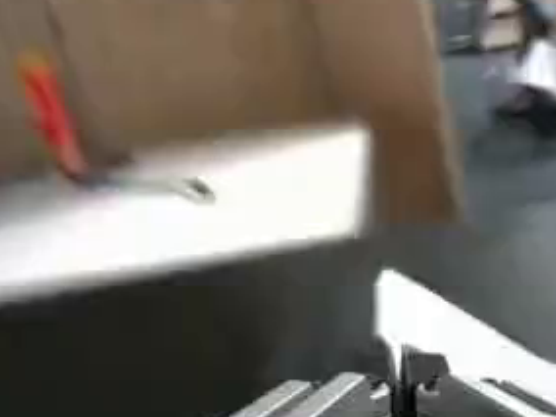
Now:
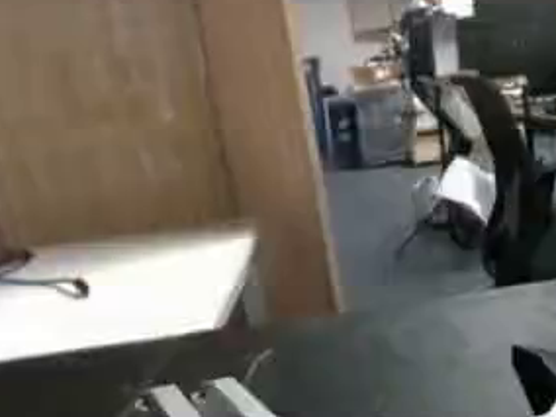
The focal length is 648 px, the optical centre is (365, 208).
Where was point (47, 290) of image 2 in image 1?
[168, 195]
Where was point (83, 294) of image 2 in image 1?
[206, 199]
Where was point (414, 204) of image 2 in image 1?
[487, 92]
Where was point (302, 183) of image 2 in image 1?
[416, 71]
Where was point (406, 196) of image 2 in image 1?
[477, 84]
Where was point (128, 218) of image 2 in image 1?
[224, 117]
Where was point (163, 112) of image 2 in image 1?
[253, 2]
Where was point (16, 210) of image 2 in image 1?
[112, 114]
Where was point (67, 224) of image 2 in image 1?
[164, 126]
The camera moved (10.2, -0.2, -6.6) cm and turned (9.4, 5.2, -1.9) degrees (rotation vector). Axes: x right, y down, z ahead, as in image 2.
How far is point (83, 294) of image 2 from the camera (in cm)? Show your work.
Match in image 1: (206, 199)
Lens distortion: small
Corrected for the turn = (206, 199) rotated by (-9.4, -5.2, 1.9) degrees = (138, 301)
Disparity in x = 138 - 83 = 55 px
Pixels from centre = 138 - 365 = -227 px
Depth = (focal length · move right - pixels from centre · move ahead) / disparity = (648 · 10.2 - (-227) · (-6.6)) / 55 = (6609.6 - 1498.2) / 55 = 5111.4 / 55 = 92.9 cm
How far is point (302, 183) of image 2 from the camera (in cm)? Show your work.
Match in image 1: (416, 71)
Lens distortion: small
Corrected for the turn = (416, 71) rotated by (-9.4, -5.2, 1.9) degrees = (359, 180)
Disparity in x = 359 - 302 = 57 px
Pixels from centre = 359 - 365 = -6 px
Depth = (focal length · move right - pixels from centre · move ahead) / disparity = (648 · 10.2 - (-6) · (-6.6)) / 57 = (6609.6 - 39.6) / 57 = 6570 / 57 = 115.3 cm
